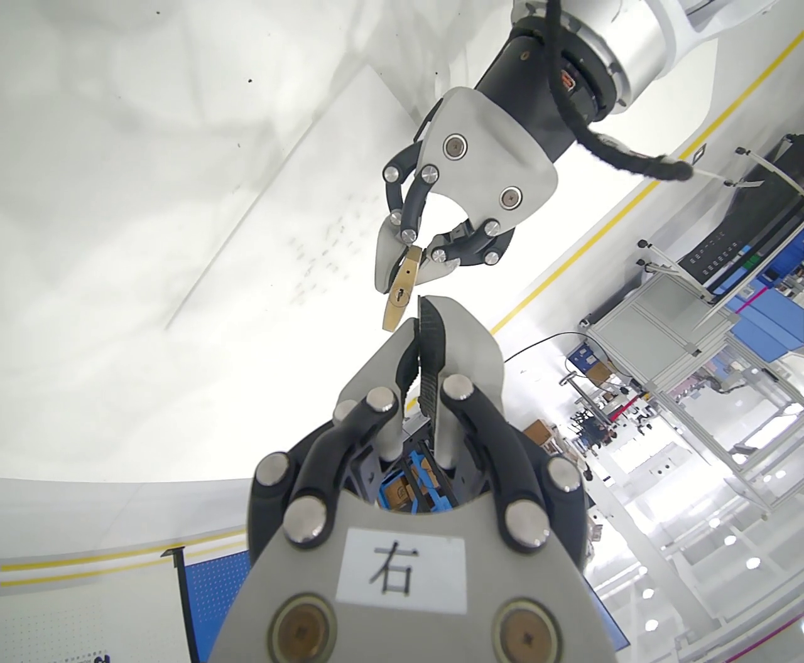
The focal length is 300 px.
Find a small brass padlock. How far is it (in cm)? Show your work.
Position in the image: (399, 290)
Endpoints: (387, 330), (415, 246)
Size in pixels = sqrt((415 - 387)^2 + (330 - 246)^2) = 89 px
Actual size: about 5.3 cm
Distance from the camera = focal length * actual size / size in pixels = 300 * 5.3 / 89 = 17.9 cm
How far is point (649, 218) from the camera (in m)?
2.264
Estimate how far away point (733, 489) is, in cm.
358.8
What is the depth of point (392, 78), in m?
0.228
